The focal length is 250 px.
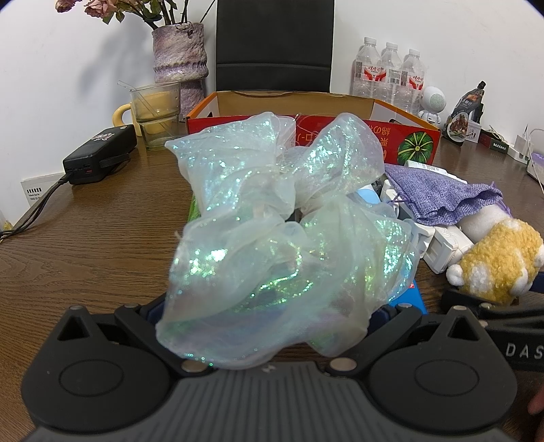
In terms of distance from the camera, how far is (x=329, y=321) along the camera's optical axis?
7.1 cm

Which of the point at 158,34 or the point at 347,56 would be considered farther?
the point at 347,56

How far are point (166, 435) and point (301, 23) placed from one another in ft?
1.991

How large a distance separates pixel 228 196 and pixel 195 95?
1.833 ft

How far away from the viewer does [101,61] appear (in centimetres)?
50.2

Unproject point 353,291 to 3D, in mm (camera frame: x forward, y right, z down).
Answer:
(76, 26, 20)

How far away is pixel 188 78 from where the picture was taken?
0.474m

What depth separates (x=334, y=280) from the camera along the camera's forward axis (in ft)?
0.241

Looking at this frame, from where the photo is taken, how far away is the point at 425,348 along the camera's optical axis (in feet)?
0.189

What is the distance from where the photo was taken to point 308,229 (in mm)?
83

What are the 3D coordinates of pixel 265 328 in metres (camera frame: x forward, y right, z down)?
(0.064, -0.001, 0.026)

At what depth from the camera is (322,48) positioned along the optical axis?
1.432 feet

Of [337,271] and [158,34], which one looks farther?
[158,34]

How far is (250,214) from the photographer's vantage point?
79 millimetres

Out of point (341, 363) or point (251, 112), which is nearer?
point (341, 363)

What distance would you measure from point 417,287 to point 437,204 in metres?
0.065

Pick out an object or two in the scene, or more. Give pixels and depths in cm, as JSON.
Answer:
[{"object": "large iridescent organza scrunchie", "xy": [275, 224], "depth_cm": 7.7}]
